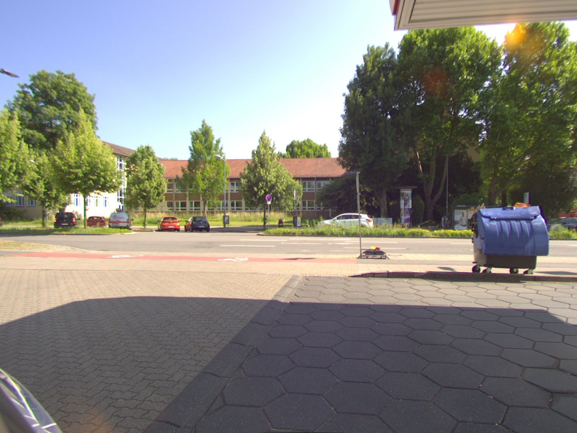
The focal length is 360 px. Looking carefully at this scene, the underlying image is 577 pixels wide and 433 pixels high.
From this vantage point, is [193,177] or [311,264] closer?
[311,264]

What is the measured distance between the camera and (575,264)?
11404 millimetres

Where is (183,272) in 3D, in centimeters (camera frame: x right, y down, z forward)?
(-282, 147, 982)

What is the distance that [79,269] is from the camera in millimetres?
10966

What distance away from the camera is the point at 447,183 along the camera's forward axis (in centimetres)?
4423

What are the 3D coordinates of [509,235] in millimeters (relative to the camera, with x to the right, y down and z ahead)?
(4611, 385, 7310)

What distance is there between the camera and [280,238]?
80.8ft

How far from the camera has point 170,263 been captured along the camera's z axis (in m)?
12.8

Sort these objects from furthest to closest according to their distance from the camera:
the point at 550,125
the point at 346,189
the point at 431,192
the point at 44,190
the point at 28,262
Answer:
the point at 346,189
the point at 431,192
the point at 44,190
the point at 550,125
the point at 28,262

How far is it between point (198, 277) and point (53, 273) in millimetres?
4207

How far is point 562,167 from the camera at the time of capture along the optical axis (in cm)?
3751

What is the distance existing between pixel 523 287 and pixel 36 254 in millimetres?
19016

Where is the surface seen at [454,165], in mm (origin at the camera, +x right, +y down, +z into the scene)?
(21079, -6296, 44550)

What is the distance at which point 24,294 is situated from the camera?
293 inches

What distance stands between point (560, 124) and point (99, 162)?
1624 inches

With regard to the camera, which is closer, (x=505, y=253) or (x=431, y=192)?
(x=505, y=253)

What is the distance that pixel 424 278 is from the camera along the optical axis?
7664 mm

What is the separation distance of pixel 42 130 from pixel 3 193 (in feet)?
123

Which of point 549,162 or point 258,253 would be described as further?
point 549,162

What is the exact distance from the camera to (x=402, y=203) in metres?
38.5

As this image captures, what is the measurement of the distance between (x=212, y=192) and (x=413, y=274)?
44641 millimetres

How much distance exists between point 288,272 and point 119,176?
2344 cm

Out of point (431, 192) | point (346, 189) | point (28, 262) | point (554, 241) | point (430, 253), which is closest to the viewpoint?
point (554, 241)
